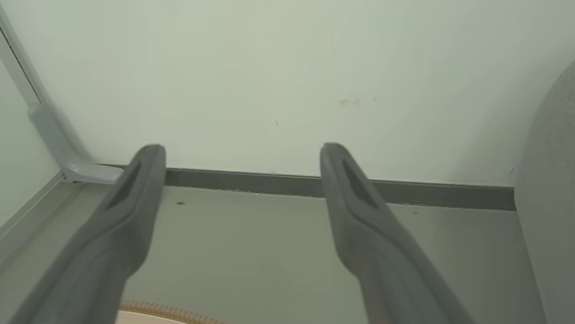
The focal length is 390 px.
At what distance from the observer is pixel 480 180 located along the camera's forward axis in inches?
25.30

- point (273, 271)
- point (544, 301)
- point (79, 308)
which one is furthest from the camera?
point (273, 271)

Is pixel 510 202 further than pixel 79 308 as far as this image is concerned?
Yes

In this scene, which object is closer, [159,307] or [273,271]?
[159,307]

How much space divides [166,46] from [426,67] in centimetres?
41.0

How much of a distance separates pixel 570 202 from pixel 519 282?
240 mm

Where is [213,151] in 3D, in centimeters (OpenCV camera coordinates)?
(-14.6, -2.2, 75.7)

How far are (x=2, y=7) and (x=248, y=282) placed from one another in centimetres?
67.3

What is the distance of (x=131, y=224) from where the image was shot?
0.082 metres

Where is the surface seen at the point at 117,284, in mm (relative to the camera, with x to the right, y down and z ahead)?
(-34, 25, 76)

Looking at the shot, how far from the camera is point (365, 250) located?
79mm

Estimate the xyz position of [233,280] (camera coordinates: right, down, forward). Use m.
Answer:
(-0.087, 0.192, 0.634)

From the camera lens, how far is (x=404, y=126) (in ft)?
2.019

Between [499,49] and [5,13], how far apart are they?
0.832 meters

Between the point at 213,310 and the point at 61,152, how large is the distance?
0.496 metres

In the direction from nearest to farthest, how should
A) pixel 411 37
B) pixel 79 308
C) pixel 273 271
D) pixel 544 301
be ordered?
pixel 79 308 → pixel 544 301 → pixel 411 37 → pixel 273 271

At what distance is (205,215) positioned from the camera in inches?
29.91

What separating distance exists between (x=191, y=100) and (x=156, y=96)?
74 millimetres

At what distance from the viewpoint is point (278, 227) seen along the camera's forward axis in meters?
0.710

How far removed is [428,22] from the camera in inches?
19.96

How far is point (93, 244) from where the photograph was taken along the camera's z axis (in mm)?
74

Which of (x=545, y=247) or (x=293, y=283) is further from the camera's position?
(x=293, y=283)

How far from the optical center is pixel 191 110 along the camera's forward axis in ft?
2.313
